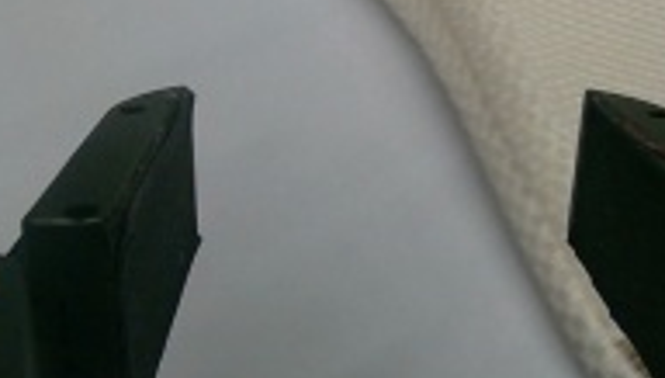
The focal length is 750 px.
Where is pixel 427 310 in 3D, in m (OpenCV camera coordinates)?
(0.020, 0.025, 0.161)

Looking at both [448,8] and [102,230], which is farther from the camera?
[448,8]

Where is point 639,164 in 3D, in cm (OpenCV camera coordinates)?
(3.6, -0.3, 8.8)

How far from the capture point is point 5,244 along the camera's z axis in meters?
0.16

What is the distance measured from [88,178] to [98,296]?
0.042ft

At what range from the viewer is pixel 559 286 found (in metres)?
0.16

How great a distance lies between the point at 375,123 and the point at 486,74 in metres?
0.03

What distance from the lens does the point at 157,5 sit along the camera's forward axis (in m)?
0.19

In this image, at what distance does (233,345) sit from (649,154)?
9.4 cm

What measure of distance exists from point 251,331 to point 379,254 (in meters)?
0.03

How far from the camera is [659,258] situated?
0.09 metres

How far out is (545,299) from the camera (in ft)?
0.54

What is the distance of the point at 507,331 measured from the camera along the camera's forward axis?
16.1 centimetres

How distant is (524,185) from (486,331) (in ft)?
0.12

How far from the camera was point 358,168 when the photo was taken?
17.4 centimetres

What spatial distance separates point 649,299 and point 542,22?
127 mm

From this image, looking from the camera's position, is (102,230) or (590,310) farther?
(590,310)

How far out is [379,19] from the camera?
197 millimetres

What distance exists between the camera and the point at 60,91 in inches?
7.05

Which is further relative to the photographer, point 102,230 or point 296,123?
point 296,123

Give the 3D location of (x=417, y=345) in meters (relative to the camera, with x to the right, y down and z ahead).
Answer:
(0.017, 0.031, 0.157)
